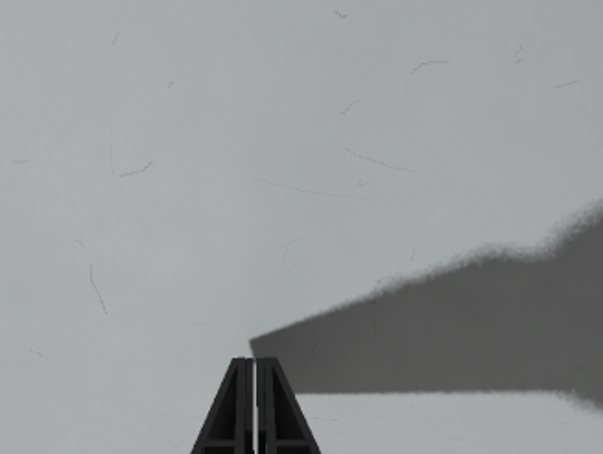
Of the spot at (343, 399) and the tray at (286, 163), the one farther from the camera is the spot at (343, 399).
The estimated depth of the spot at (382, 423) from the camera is 16 cm.
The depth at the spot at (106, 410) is 16 cm.
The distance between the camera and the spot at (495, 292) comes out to 13 cm.
